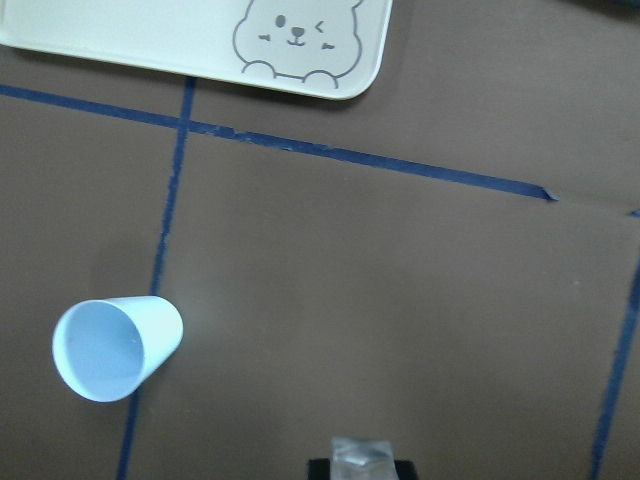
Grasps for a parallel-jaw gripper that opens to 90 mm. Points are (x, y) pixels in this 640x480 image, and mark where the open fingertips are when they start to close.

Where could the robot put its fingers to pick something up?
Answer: [[98, 290], [142, 393]]

